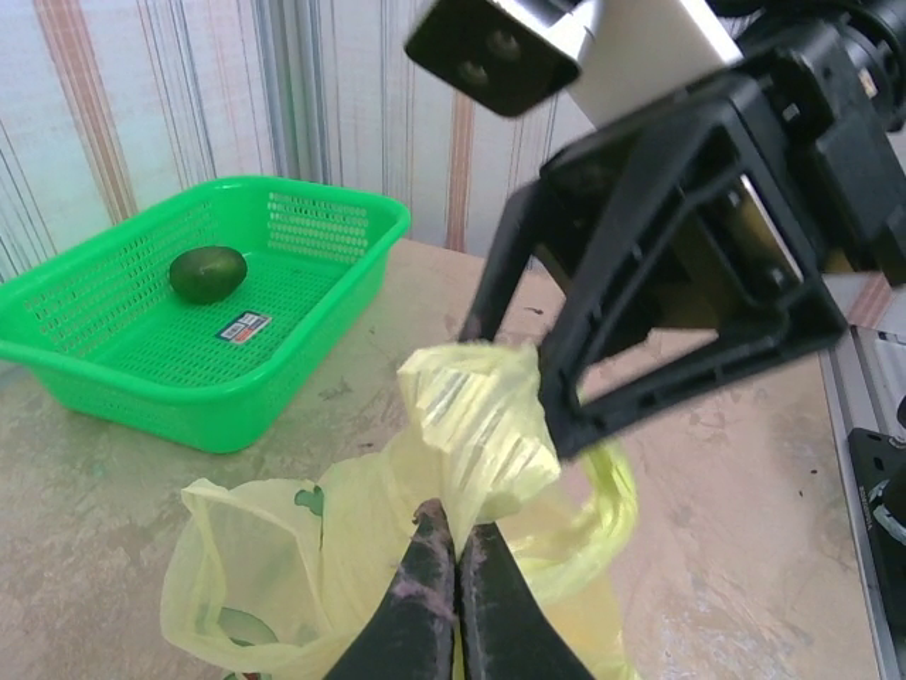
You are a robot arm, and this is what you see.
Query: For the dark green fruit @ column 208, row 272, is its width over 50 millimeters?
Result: Yes.
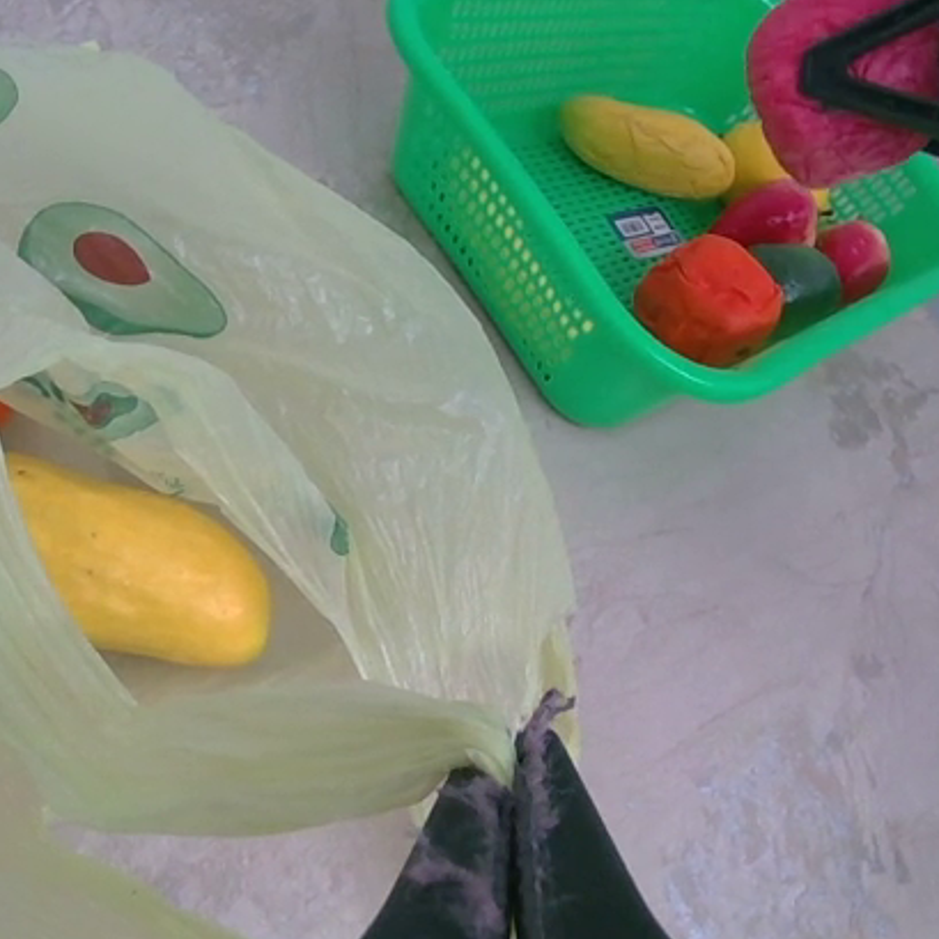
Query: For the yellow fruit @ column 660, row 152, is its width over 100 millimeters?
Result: No.
